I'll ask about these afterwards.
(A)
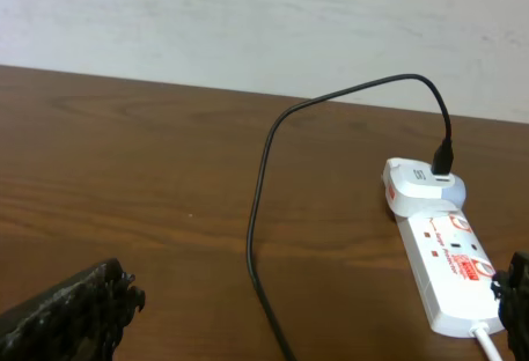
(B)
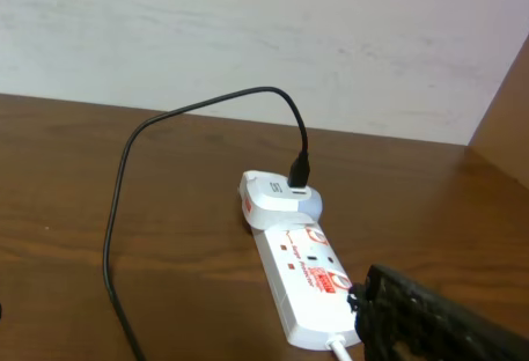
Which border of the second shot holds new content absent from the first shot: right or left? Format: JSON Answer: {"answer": "right"}
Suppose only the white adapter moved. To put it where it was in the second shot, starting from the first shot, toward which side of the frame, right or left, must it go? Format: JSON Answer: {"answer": "left"}
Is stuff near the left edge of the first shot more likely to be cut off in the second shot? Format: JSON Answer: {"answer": "yes"}
